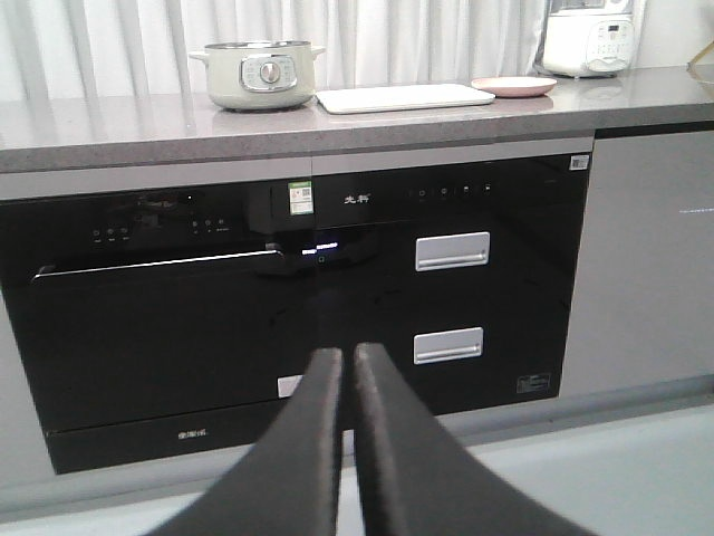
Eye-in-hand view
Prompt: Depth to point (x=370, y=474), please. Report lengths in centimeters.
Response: 8.9cm

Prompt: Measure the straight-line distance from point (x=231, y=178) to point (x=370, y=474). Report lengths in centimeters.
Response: 97.6cm

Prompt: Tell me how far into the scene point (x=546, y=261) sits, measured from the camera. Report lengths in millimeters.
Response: 1234mm

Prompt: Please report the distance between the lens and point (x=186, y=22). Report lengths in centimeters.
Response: 148.6cm

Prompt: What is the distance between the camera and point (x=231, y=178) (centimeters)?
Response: 102.8cm

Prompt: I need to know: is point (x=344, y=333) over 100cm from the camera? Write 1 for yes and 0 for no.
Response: 1

